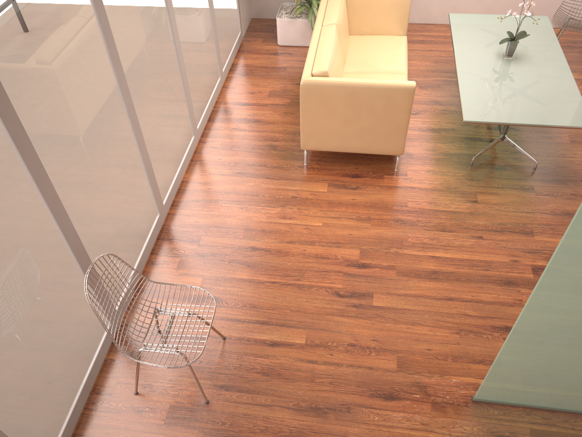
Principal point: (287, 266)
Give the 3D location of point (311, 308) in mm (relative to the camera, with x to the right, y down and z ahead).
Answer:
(165, 280, 3400)

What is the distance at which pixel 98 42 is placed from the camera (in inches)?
110

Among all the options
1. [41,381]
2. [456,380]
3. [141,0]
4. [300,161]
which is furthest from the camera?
[300,161]

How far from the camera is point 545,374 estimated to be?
2.61m

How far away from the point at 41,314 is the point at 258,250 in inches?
65.6

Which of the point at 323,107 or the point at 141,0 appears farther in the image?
the point at 323,107

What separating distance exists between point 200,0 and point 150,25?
46.0 inches

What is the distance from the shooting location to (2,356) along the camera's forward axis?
223 centimetres

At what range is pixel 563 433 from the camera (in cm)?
279

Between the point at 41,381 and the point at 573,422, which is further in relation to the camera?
the point at 573,422

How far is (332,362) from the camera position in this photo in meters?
3.13

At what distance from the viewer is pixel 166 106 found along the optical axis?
382cm

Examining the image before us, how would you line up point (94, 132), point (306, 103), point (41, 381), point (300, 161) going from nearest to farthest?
point (41, 381) < point (94, 132) < point (306, 103) < point (300, 161)

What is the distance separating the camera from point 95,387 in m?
3.08

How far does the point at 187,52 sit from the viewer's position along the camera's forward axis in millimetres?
4165

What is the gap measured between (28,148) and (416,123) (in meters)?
3.54

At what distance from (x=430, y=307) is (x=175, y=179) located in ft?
7.43

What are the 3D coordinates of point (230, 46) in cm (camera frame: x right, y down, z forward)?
(-62, -239, 545)

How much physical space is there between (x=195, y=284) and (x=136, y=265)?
43 cm

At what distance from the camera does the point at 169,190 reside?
159 inches

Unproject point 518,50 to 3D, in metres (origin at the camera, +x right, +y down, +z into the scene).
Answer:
(2.05, -1.92, 4.45)

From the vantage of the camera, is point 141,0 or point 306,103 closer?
point 141,0

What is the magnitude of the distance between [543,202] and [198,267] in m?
2.76
